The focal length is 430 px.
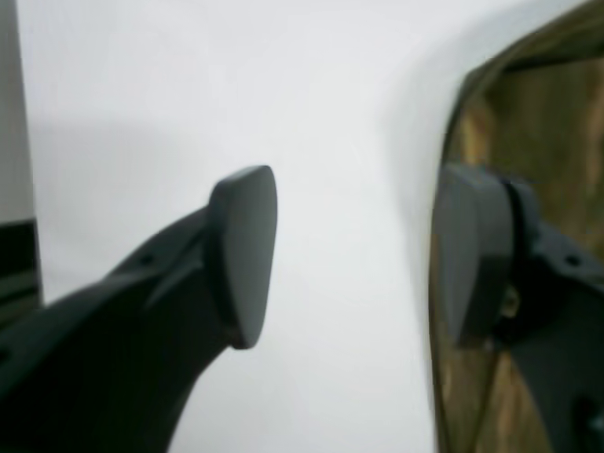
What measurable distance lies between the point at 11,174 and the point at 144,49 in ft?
0.591

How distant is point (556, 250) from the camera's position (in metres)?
0.076

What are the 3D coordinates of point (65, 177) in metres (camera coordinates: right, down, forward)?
(-0.163, -0.034, 0.327)

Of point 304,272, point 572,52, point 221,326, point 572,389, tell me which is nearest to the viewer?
point 572,389

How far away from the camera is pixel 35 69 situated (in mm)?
321

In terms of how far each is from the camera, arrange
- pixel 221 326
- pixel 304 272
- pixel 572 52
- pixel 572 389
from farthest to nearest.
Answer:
pixel 304 272 → pixel 572 52 → pixel 221 326 → pixel 572 389

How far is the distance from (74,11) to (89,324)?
30.5 centimetres

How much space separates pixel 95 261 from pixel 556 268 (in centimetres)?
31.9

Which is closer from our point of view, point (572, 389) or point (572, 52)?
point (572, 389)

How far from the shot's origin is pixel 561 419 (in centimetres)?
7.3

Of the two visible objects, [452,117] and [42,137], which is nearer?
[452,117]

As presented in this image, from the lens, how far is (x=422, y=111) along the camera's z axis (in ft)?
0.709

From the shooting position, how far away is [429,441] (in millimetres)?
243

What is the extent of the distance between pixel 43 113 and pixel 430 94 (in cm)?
26.8

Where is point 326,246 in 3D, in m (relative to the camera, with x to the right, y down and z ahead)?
(0.015, 0.012, 0.254)

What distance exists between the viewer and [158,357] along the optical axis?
0.079 metres

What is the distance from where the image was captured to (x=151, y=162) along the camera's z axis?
30.1cm

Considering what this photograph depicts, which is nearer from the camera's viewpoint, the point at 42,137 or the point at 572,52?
the point at 572,52

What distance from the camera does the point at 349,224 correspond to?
0.245m

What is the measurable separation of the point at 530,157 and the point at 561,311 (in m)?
0.146

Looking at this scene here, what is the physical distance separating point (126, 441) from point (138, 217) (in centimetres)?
25.5

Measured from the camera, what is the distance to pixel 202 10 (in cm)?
26.5

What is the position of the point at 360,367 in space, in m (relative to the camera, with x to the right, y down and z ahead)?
(0.036, 0.084, 0.255)
